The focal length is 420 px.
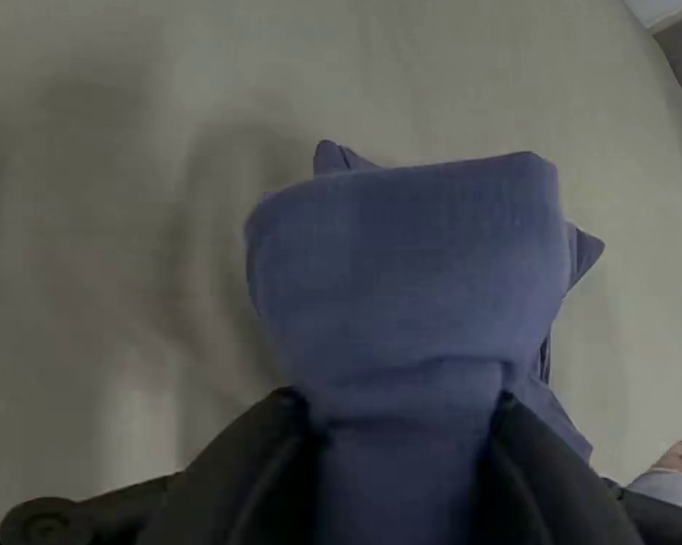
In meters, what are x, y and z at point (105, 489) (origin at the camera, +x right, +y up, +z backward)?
(-0.082, -0.077, -0.119)

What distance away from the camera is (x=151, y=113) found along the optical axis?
143mm

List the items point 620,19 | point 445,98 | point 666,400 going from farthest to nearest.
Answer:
point 620,19
point 666,400
point 445,98

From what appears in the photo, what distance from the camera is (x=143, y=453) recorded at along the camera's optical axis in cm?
12.9

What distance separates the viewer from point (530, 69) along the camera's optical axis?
31.4 centimetres

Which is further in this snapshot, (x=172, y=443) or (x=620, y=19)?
(x=620, y=19)

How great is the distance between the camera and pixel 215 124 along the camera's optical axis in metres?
0.16

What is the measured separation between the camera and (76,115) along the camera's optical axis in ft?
0.42

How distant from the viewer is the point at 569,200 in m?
0.31

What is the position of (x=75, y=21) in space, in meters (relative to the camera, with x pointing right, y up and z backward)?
(-0.112, 0.094, -0.126)

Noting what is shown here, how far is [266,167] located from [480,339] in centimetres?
11.6

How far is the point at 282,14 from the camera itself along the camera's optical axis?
0.587 ft

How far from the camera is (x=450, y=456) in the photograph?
0.274 ft

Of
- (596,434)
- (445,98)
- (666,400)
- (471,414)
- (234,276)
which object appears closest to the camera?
(471,414)

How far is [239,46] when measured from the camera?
0.541ft

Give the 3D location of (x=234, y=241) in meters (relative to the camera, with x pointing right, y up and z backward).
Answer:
(-0.041, 0.011, -0.157)

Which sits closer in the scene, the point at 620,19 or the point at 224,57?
the point at 224,57

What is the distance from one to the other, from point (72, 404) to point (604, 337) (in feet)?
1.22

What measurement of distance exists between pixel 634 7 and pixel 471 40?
1.27m

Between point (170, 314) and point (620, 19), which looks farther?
point (620, 19)

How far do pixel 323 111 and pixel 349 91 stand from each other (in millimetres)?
22

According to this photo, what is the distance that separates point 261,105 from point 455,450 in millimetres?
152

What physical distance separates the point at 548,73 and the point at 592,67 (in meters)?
0.17
